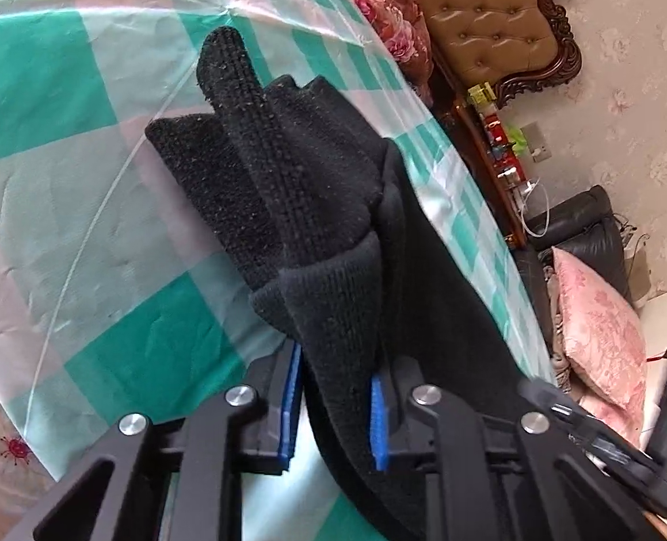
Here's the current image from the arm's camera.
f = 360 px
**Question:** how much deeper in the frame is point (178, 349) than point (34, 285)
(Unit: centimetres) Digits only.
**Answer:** 3.7

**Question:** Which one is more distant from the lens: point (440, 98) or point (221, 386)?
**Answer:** point (440, 98)

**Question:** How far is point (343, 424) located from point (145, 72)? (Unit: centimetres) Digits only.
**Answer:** 14.7

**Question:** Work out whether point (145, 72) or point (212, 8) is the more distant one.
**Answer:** point (212, 8)

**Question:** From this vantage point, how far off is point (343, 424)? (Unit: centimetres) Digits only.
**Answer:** 10.3

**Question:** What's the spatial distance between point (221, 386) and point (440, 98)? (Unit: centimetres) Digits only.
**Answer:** 136.5

